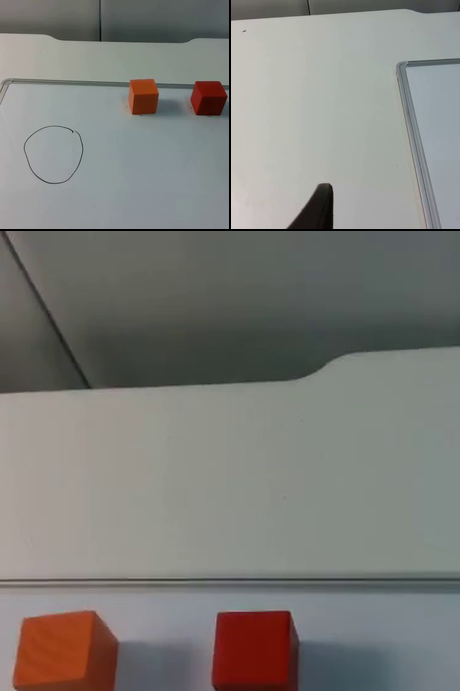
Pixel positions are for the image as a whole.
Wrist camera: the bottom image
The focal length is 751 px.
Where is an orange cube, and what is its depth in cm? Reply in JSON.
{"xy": [65, 659], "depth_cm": 48.8}
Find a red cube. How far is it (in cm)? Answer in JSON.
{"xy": [255, 654], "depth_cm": 47.4}
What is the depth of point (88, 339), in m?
0.724
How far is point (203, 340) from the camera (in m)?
0.717
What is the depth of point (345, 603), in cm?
54.4
